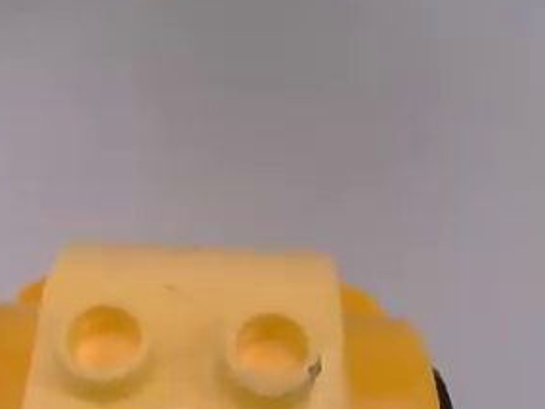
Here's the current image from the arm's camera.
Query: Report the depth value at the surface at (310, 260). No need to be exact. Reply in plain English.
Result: I'd say 85mm.
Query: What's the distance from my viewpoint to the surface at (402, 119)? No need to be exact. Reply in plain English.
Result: The surface at (402, 119) sits about 156mm away.
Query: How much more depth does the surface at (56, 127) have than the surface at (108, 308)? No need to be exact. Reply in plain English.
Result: The surface at (56, 127) is 72mm farther back.
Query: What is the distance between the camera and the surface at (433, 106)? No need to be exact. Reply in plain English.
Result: Around 159mm.
